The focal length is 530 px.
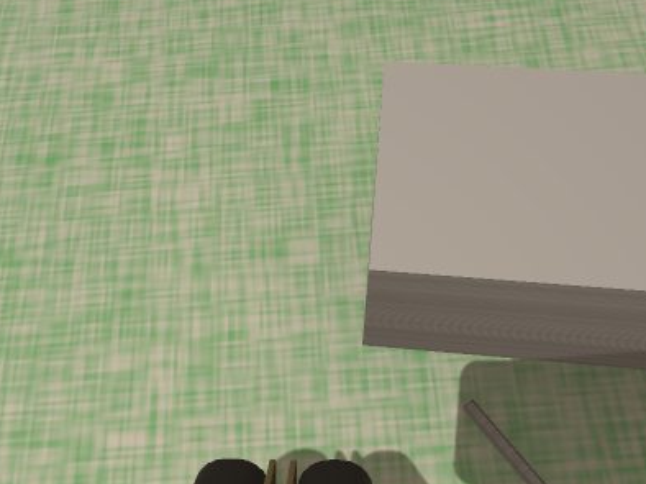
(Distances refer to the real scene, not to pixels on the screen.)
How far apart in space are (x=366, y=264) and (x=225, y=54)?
3.16 inches

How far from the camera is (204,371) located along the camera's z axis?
5.04 inches

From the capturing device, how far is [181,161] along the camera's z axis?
151 millimetres

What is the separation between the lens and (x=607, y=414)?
0.392 feet

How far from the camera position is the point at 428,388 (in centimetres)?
12.4

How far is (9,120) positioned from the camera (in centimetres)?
15.9

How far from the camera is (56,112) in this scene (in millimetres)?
159

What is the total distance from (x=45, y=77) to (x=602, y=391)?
0.178 meters

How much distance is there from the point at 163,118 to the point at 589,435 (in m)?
0.139

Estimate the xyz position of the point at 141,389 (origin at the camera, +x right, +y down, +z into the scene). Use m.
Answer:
(-0.044, 0.036, 0.127)

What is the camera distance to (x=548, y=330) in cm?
9.8

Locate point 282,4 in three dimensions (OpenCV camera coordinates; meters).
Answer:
(-0.013, -0.075, 0.170)

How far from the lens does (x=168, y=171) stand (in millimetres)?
150

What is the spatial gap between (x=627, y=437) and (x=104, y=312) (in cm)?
12.9
